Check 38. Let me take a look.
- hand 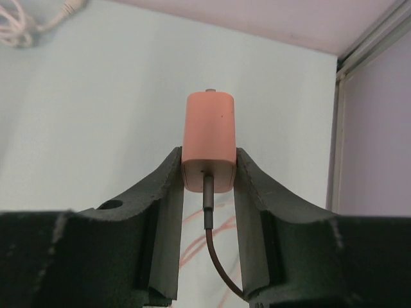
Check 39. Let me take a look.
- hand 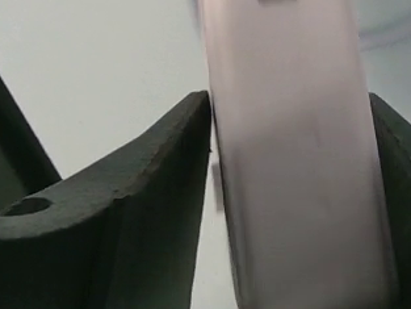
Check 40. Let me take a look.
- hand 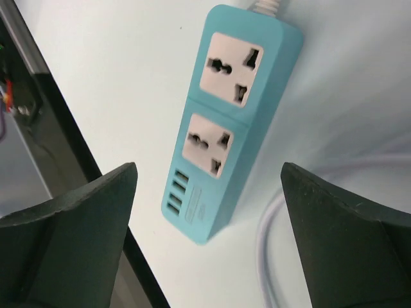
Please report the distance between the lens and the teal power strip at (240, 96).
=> 15.0 cm
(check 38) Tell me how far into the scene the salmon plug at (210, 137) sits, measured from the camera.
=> 13.6 cm
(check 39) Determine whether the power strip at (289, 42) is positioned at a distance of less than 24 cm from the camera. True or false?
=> true
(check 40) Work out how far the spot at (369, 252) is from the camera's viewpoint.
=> 7.1 cm
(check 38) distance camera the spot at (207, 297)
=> 33.0 cm
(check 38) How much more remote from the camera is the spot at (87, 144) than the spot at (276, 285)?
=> 32.8 cm
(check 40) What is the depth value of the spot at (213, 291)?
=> 24.3 cm
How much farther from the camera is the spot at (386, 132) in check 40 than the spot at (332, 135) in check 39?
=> 4.6 cm
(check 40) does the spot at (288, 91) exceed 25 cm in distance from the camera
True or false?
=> false
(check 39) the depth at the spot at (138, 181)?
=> 8.4 cm
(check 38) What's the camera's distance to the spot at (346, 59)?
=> 44.2 cm
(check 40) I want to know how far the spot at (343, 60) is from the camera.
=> 15.3 cm
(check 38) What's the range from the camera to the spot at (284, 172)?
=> 41.9 cm
